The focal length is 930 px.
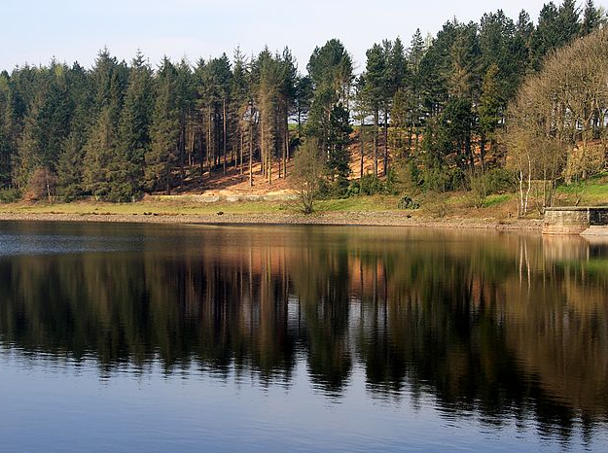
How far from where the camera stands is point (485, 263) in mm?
54949

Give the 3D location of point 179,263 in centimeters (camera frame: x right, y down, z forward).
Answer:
(-740, 223, 5523)

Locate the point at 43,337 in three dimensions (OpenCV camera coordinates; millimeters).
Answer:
(-8671, 3707, 30861)

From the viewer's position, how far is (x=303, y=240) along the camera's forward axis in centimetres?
7738

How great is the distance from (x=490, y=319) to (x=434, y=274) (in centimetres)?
1513

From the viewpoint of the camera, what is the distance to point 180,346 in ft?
95.3

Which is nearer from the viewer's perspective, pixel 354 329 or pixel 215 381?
pixel 215 381

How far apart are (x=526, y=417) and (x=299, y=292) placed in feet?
73.7

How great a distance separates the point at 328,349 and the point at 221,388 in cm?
597

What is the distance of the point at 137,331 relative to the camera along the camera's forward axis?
31.8 metres

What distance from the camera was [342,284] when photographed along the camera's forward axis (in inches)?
1778

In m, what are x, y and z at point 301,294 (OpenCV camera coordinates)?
(-0.13, 3.03, 41.58)

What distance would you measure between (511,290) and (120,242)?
4106cm

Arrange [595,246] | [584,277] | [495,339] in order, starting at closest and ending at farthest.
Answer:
[495,339] → [584,277] → [595,246]

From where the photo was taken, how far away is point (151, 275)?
161 feet

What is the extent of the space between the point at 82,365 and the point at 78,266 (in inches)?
1124

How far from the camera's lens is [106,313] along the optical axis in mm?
35653

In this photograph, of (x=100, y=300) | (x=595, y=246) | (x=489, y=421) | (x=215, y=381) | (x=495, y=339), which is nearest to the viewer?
(x=489, y=421)

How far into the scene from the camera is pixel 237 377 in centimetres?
2468

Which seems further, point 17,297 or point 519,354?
point 17,297

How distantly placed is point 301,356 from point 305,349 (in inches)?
41.8

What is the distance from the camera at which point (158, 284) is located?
4502cm

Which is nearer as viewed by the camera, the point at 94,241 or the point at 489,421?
the point at 489,421
